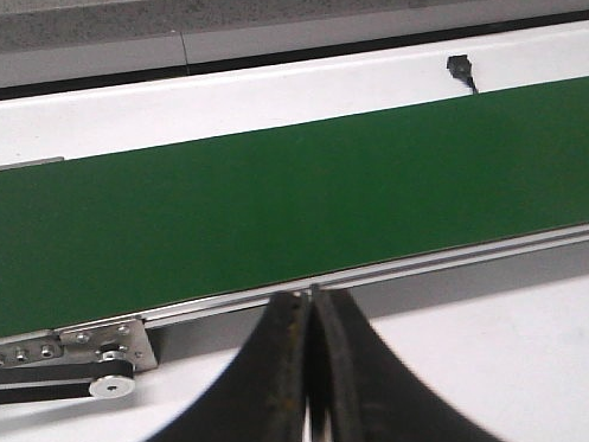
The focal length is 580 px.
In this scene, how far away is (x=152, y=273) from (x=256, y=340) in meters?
0.30

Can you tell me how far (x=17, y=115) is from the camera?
595 mm

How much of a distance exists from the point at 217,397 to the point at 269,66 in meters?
0.59

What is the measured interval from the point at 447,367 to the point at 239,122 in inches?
12.19

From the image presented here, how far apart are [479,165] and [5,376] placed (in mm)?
347

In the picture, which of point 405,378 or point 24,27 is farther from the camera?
point 24,27

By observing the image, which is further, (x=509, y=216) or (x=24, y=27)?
(x=24, y=27)

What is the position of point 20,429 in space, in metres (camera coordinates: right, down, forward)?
(-0.179, 0.136, 0.395)

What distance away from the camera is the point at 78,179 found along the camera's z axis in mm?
442

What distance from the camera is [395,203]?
0.42 m

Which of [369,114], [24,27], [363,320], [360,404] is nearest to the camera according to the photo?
[360,404]

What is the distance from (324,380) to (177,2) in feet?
1.76

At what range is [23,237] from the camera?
1.342 feet

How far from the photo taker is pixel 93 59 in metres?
0.60

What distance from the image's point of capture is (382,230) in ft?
1.32

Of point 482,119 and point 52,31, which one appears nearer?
point 482,119

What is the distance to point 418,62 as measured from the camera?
635mm

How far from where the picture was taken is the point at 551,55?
0.64m

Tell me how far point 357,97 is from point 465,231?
0.818 feet

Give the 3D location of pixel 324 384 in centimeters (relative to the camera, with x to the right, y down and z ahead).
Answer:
(0.5, 2.7, 9.7)

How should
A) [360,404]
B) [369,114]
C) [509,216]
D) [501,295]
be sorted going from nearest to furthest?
1. [360,404]
2. [509,216]
3. [501,295]
4. [369,114]

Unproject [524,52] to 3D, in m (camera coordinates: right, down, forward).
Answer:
(0.257, -0.188, 0.641)

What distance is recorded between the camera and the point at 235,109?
0.59m
